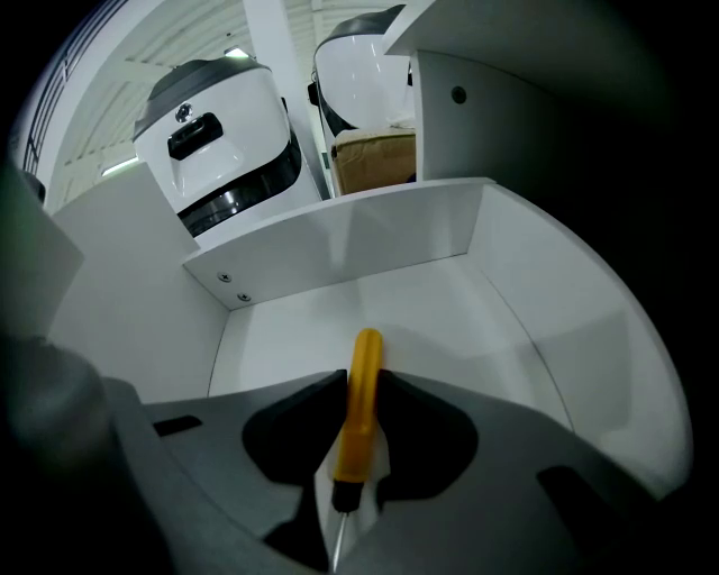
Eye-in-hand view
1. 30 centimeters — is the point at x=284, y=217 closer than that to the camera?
Yes.
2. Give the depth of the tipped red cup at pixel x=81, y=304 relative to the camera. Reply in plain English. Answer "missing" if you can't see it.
missing
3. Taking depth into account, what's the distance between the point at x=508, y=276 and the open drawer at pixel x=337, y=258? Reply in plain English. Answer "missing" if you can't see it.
The distance from the point at x=508, y=276 to the open drawer at pixel x=337, y=258 is 15.6 centimeters.
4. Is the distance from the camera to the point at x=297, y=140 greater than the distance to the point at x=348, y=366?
Yes.
